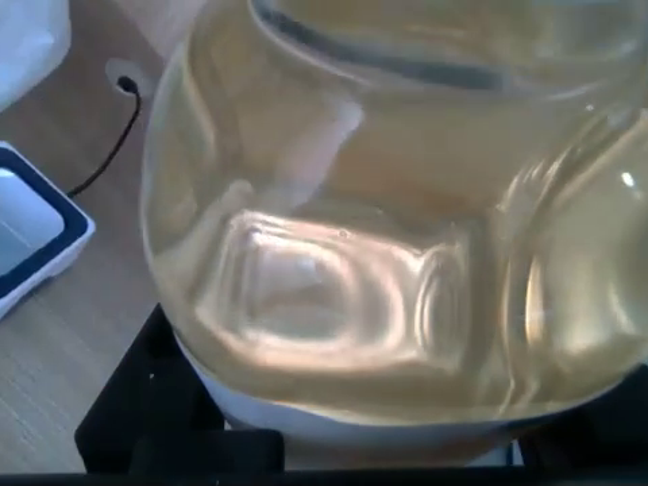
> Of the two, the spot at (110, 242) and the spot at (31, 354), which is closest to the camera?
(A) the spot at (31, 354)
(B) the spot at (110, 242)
A
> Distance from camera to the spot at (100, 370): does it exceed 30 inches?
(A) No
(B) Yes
A
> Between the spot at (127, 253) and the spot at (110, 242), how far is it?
0.7 inches.
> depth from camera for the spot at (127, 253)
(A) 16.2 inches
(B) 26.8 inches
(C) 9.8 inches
A
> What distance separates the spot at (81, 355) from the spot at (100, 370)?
0.7 inches.
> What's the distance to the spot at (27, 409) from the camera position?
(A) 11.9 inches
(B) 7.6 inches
A
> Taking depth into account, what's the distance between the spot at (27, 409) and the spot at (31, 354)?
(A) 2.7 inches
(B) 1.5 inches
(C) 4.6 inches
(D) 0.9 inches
B
